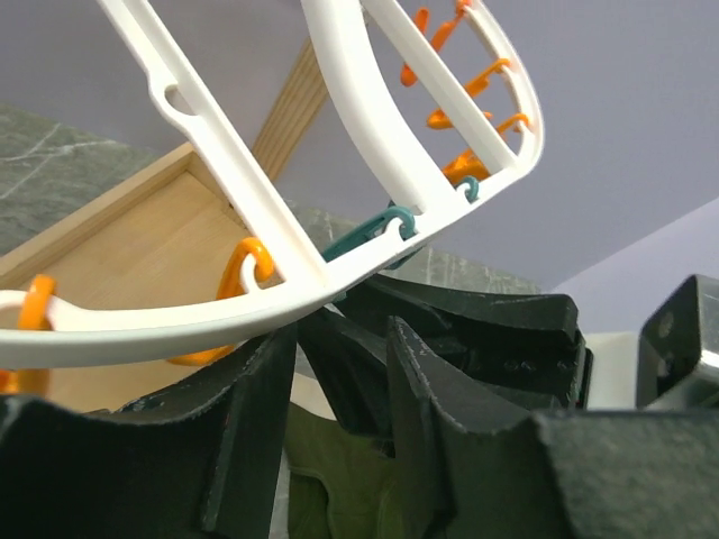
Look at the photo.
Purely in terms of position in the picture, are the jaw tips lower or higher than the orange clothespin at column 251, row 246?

lower

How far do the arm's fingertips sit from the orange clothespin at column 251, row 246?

about 4.7 centimeters

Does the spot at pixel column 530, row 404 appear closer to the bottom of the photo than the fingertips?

yes

